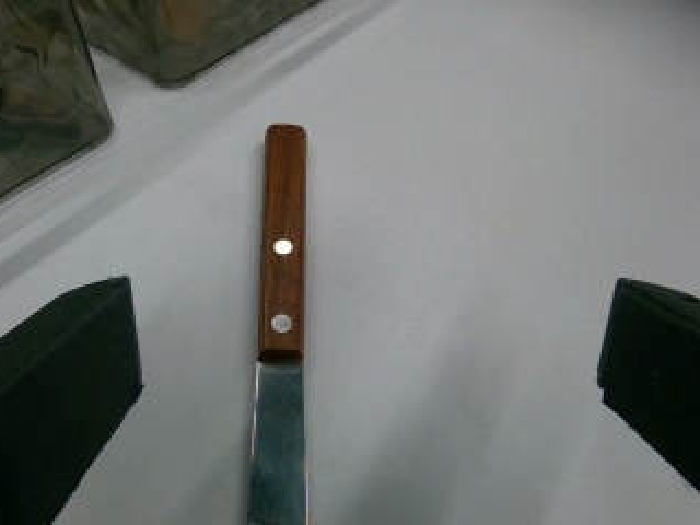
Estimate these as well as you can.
Operator: What's the 3D distance point (386,458) to point (633,276)? Reply in plain English.
Robot: My estimate is 11 cm.
Operator: In this picture, how far from the camera is point (541,27)? Reply in plain English.
Robot: Maybe 28 cm.
Operator: i need the depth for point (569,178)
Reply in plain English.
Robot: Looks like 20 cm.
Operator: Point (657,257) is how far from the camera? Reply in plain English.
Robot: It's 18 cm away.
Operator: how far away is point (386,458) from the camera in this shot
Reply in plain English.
Robot: 13 cm or so.
